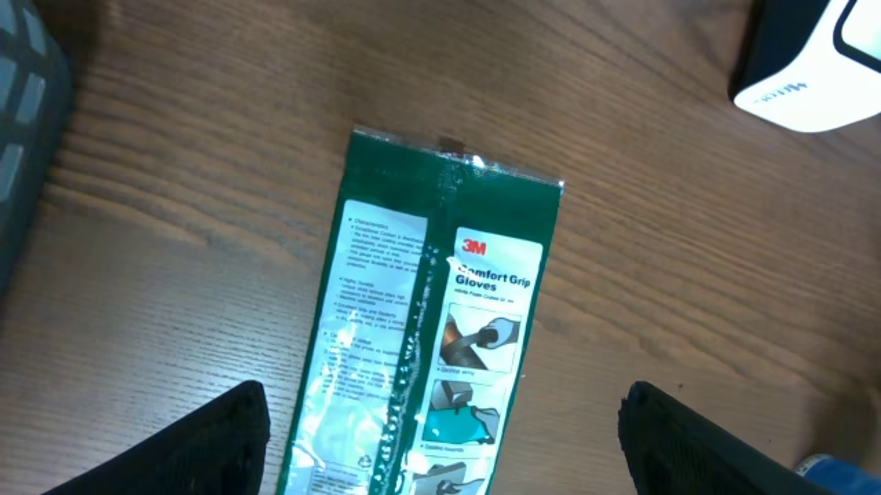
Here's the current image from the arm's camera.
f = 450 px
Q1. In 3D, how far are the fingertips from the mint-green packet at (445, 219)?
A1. 188 millimeters

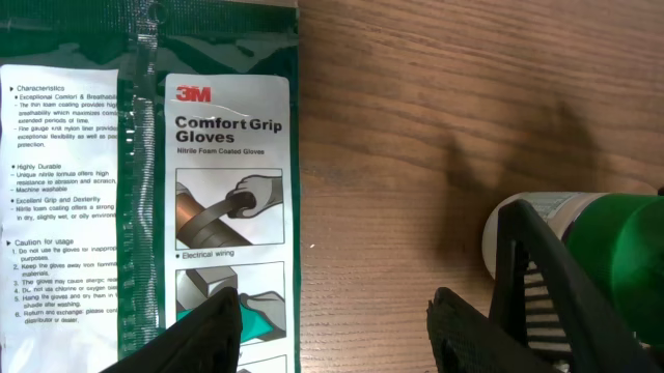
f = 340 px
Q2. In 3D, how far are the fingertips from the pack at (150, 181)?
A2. 110 millimeters

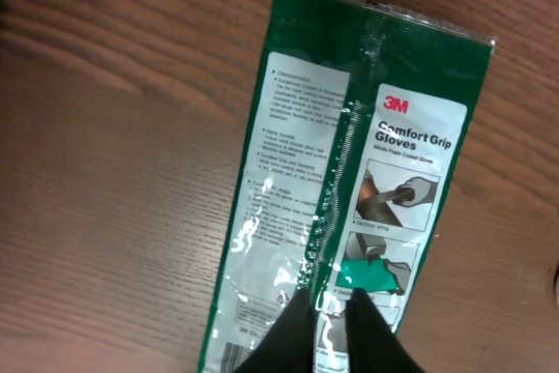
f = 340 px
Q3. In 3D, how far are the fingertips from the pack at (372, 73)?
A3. 155 millimeters

